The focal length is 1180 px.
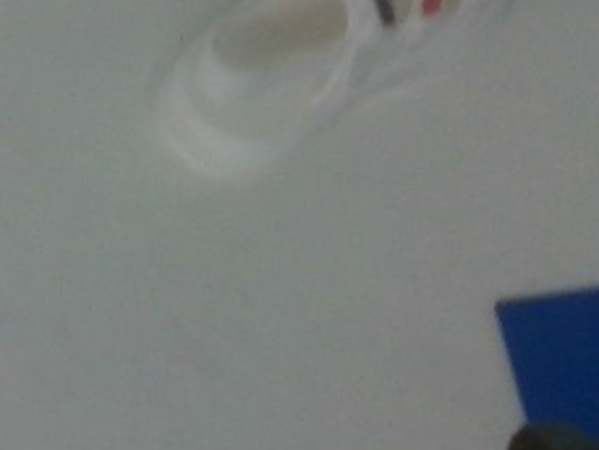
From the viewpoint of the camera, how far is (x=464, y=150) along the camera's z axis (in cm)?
38.7

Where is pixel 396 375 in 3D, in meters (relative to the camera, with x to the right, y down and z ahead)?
(0.028, 0.044, 0.359)

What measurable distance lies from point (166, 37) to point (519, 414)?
0.527 ft

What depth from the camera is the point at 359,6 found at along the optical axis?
14.01 inches

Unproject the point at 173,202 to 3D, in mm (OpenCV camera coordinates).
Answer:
(-39, -7, 369)

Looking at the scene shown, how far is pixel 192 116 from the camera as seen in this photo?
0.373m

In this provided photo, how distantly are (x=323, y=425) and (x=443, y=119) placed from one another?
0.352 ft

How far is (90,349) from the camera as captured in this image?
1.144 ft

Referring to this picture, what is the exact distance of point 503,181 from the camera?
1.263 ft

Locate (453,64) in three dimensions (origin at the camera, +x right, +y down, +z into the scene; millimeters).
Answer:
(49, -52, 398)

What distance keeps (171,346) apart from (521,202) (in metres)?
0.118

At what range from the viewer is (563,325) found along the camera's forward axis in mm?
370

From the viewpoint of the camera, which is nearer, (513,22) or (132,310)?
(132,310)

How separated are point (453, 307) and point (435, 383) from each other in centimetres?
2.4

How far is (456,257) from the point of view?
374mm

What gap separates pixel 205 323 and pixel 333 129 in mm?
76

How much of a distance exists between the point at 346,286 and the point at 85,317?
8.0 centimetres

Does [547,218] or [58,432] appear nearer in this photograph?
[58,432]

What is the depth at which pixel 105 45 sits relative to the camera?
38.5cm

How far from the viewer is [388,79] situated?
38.5 centimetres
